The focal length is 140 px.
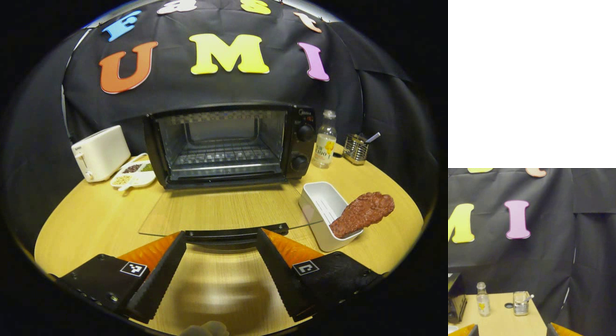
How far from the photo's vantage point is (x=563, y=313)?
103.4 cm

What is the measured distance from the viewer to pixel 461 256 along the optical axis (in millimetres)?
792

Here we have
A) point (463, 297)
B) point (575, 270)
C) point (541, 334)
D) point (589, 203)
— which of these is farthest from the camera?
point (575, 270)

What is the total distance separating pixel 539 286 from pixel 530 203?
26.60 inches

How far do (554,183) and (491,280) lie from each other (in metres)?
0.935

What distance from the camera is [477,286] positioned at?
55.5 centimetres

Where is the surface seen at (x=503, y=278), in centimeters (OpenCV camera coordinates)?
(-19.3, 20.9, 89.2)

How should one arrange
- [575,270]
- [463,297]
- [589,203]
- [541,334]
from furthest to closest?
[575,270]
[589,203]
[463,297]
[541,334]

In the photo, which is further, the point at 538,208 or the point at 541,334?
the point at 538,208

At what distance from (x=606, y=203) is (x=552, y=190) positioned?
409 mm

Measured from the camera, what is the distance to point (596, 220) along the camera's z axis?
2.404 feet

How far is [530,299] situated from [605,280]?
446mm

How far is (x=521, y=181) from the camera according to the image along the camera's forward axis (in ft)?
2.682

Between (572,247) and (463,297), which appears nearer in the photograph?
(463,297)

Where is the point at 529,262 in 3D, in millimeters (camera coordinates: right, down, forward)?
(-20, 81, 922)

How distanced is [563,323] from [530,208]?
3.518 feet

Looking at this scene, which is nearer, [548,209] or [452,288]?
[452,288]

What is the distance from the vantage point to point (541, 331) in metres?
0.480

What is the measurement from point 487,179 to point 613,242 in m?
0.876

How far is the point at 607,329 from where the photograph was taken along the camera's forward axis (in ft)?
1.865

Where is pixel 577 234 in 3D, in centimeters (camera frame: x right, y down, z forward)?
(33.2, -15.0, 93.3)

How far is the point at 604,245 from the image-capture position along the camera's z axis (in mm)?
693

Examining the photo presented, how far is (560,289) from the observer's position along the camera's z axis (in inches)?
40.27
